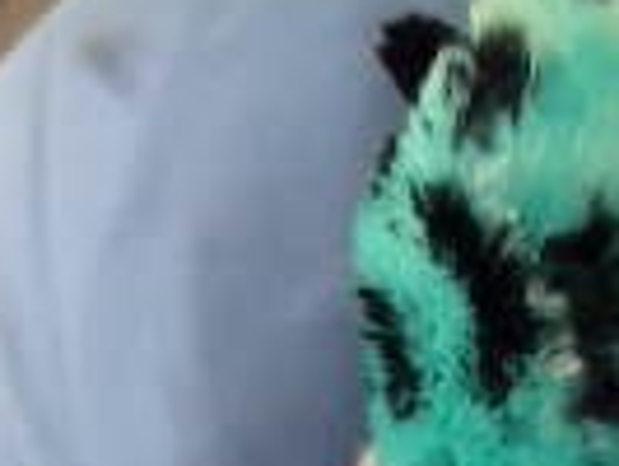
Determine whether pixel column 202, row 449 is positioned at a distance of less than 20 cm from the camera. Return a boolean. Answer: True
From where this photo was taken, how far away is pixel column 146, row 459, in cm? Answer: About 9.3 cm.
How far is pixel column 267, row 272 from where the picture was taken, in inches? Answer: Around 3.5 in.
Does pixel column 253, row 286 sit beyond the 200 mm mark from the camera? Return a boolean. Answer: False
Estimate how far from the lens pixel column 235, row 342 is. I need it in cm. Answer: 8.9 cm or so.
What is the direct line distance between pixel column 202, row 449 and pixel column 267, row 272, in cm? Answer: ~5.5 cm
